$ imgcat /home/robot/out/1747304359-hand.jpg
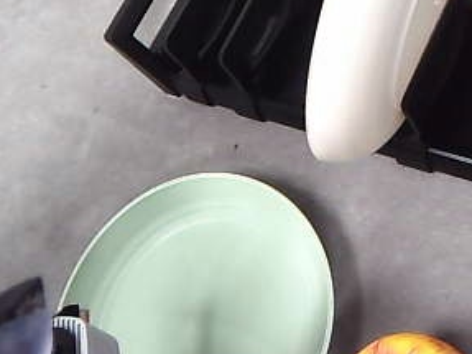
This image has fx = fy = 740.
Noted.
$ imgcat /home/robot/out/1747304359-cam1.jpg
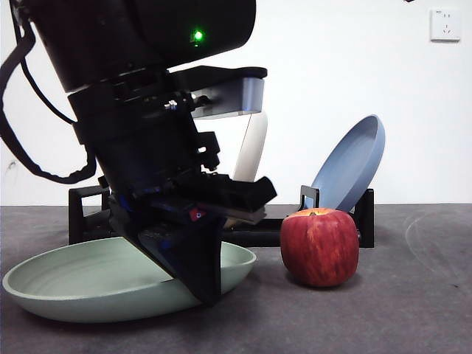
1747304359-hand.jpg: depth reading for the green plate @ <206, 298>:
485 mm
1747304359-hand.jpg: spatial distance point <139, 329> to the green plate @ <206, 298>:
51 mm
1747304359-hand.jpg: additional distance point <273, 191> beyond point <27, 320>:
359 mm
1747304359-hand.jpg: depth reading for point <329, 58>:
314 mm
